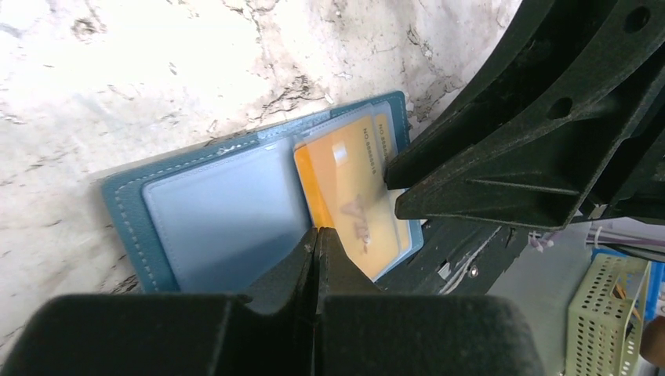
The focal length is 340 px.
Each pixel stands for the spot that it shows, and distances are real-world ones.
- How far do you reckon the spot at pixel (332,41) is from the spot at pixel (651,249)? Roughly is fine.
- 71 centimetres
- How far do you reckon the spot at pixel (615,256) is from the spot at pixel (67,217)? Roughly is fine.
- 87 centimetres
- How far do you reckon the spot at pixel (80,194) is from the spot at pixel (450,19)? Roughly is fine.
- 23 centimetres
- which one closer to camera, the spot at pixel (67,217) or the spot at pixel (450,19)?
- the spot at pixel (67,217)
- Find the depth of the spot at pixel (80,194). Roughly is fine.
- 10 centimetres
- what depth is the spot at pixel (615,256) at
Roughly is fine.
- 68 centimetres
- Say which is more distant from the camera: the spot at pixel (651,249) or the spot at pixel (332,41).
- the spot at pixel (651,249)
